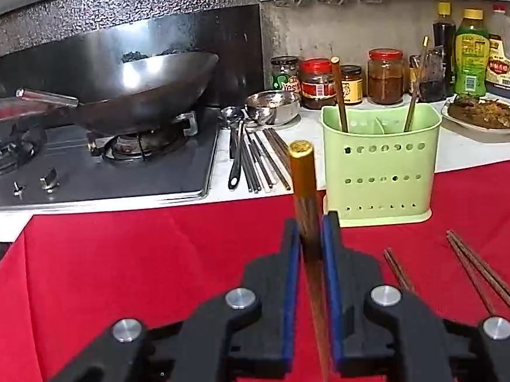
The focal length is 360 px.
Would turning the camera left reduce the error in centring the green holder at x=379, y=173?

No

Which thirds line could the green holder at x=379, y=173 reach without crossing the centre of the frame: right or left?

Right

